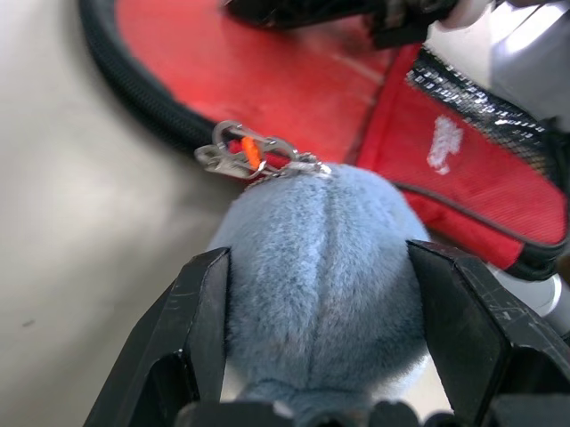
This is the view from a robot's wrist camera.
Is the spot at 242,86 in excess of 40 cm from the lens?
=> No.
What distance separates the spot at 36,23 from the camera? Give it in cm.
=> Approximately 14.6 cm.
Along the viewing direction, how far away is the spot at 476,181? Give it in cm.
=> Approximately 17.8 cm.
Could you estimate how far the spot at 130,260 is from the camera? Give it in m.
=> Approximately 0.127 m.
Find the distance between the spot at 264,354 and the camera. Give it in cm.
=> Approximately 8.1 cm.
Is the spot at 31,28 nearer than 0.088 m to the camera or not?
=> No.
